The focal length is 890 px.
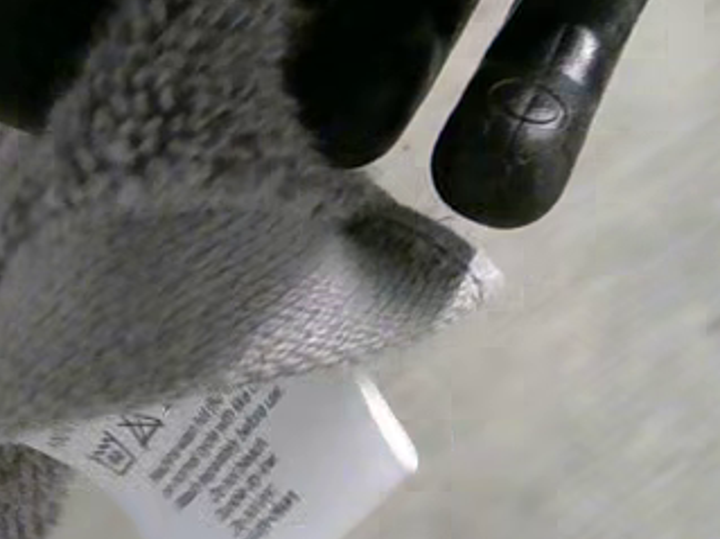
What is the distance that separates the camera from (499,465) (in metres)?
0.55

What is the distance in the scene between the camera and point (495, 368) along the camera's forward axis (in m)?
0.57

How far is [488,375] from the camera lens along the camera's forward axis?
22.31 inches

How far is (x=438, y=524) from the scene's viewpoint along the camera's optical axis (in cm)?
53.1

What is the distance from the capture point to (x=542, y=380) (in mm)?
578

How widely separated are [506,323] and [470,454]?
86mm

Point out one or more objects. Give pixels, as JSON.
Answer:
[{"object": "white care label", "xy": [247, 497]}]

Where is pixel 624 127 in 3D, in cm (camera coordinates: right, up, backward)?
(18.3, 10.1, -65.4)

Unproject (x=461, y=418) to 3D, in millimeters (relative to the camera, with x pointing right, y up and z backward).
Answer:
(59, -89, -553)

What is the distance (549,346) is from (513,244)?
6.8 centimetres

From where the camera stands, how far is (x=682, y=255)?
63.9cm

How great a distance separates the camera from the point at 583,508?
563 millimetres

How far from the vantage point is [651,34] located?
0.69m
